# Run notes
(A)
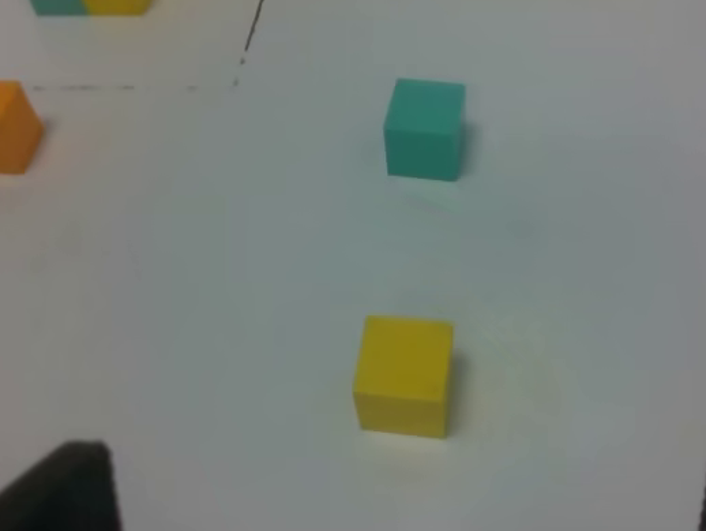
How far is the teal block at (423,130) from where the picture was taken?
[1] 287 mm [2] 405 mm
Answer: 2
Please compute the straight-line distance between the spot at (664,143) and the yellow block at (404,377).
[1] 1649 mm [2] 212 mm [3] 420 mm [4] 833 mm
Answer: 2
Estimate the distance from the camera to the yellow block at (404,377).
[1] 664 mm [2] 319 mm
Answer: 2
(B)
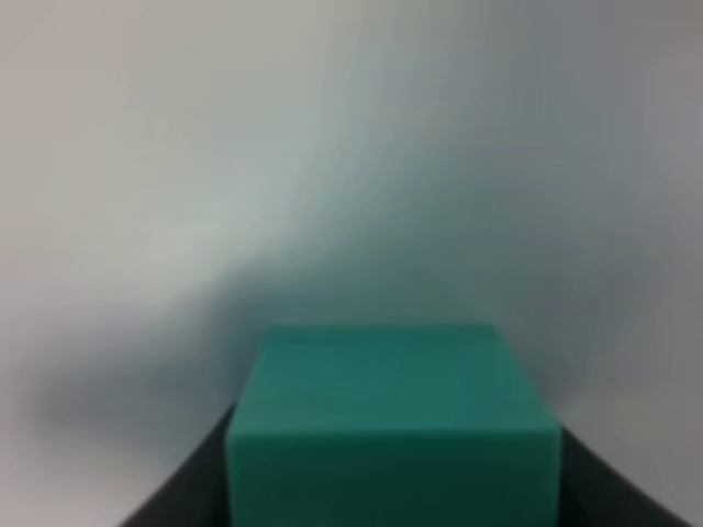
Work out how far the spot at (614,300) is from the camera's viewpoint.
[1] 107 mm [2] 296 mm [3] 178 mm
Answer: 1
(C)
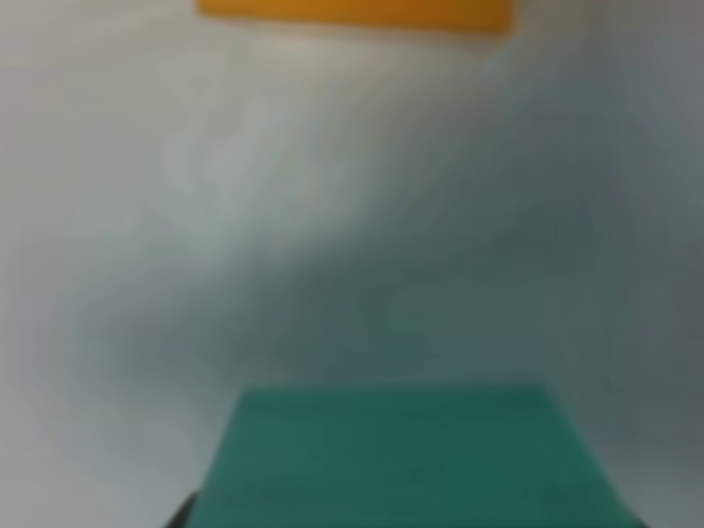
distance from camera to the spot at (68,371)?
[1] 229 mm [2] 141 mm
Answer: 2
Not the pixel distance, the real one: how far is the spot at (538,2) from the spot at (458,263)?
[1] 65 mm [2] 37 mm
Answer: 2
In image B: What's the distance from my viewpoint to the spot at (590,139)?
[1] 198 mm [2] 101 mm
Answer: 2
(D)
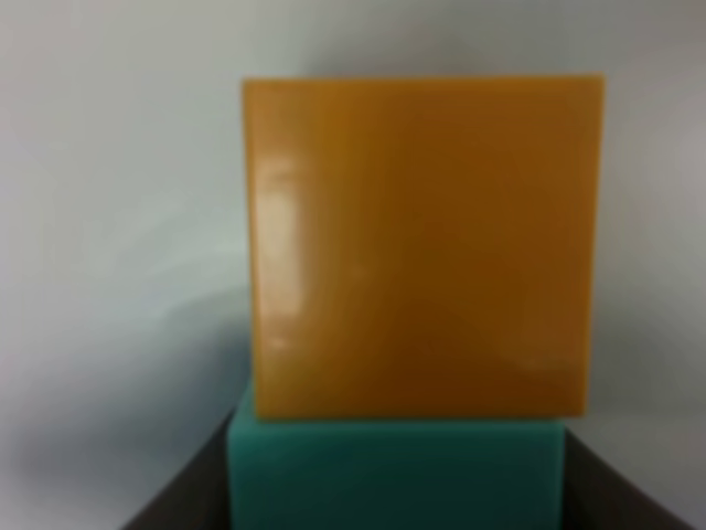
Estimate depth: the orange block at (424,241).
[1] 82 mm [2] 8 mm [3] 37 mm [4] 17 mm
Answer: 1
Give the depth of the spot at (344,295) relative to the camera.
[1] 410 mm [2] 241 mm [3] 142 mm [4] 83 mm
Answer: 4
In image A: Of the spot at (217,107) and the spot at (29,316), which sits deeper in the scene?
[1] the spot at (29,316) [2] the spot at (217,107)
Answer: 2
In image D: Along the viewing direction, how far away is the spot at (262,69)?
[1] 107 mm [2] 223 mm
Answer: 1
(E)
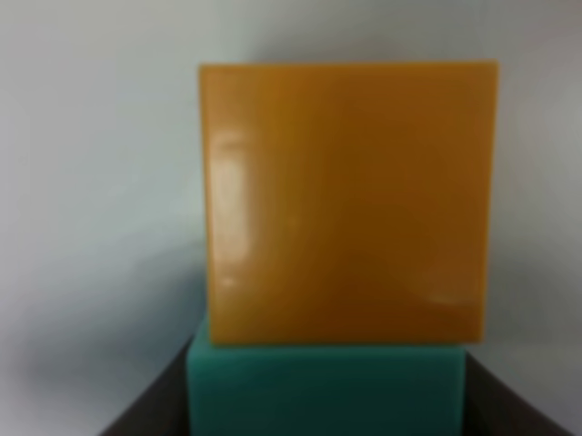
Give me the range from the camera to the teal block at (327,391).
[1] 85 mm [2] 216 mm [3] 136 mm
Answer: 1
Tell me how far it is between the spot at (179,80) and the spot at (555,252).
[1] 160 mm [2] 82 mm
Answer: 2
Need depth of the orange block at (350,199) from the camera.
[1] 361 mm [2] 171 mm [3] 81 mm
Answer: 3
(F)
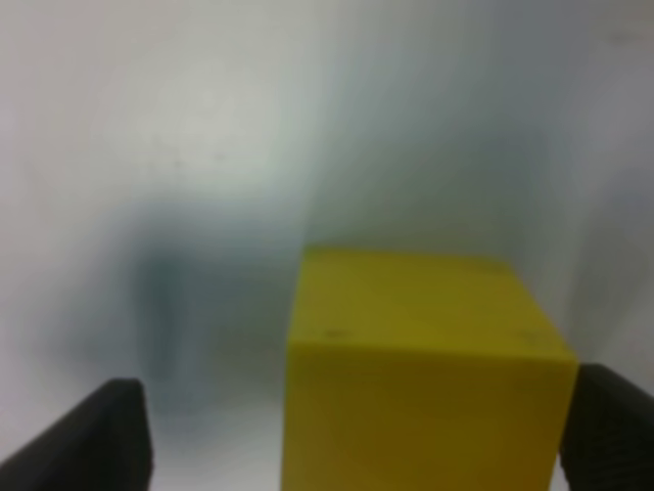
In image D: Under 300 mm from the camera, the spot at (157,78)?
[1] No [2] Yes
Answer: 2
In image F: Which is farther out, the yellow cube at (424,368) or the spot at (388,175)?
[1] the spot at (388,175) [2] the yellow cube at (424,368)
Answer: 1
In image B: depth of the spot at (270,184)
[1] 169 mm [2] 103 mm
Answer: 2
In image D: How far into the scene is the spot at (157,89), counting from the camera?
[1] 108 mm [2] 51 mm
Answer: 1
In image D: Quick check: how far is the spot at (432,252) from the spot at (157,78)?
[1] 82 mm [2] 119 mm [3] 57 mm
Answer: 3
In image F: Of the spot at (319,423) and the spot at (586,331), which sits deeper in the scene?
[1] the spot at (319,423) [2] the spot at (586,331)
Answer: 2
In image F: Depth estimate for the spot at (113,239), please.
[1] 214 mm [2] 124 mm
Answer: 2
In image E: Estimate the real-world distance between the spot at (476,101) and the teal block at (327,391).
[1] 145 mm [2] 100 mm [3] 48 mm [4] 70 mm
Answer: 3
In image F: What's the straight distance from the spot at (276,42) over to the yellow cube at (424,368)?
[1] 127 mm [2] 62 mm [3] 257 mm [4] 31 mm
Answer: 2
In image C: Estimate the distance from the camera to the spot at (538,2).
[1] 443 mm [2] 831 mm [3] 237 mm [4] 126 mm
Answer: 4
